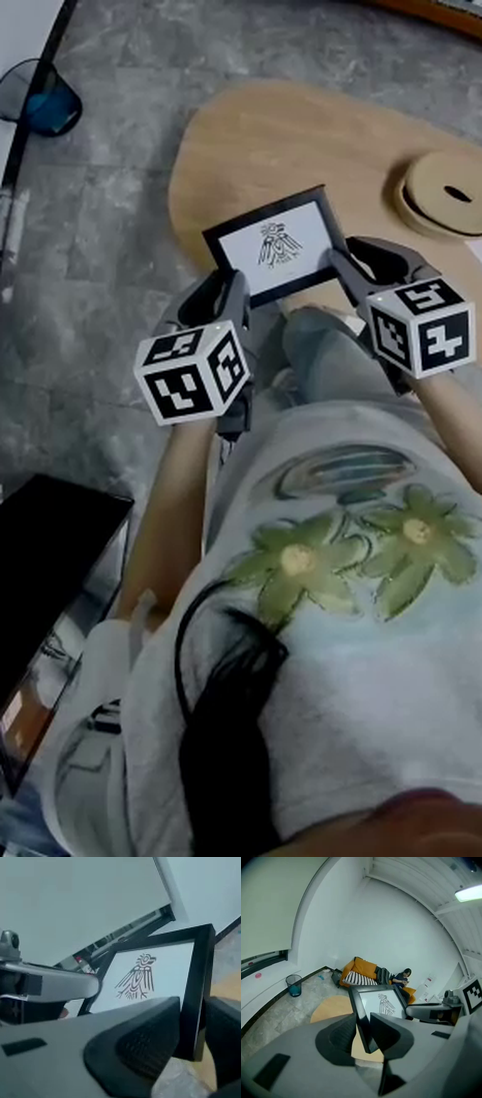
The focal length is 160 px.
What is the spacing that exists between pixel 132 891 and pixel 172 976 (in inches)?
47.57

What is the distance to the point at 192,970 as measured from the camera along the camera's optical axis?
112mm

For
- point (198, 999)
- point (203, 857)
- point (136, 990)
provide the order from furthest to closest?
1. point (203, 857)
2. point (136, 990)
3. point (198, 999)

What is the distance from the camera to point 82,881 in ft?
3.46

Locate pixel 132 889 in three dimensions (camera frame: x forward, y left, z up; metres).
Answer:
(1.126, -0.055, 0.678)

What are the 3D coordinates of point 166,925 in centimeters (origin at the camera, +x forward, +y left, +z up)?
(142.2, -42.0, 49.2)

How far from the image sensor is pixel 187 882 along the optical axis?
1013 mm

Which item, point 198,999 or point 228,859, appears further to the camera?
point 228,859

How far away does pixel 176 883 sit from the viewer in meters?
1.01

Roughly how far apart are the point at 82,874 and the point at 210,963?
1.23 m

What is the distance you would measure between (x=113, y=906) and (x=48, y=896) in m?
0.48

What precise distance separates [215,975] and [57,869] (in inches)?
58.00

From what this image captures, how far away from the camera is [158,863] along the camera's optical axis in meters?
1.02

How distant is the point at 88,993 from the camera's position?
186 millimetres

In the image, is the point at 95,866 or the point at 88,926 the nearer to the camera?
the point at 95,866

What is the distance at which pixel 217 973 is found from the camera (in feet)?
3.76

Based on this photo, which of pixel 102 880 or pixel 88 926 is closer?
pixel 102 880

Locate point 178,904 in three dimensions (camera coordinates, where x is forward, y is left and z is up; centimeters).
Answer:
(116.8, -46.4, 61.9)

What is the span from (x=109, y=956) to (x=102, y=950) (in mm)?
1399

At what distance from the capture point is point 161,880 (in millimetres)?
1113

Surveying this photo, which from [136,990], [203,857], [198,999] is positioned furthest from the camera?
[203,857]

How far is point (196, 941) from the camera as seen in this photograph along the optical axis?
11.3 cm

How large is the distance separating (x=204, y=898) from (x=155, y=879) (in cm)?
48.4
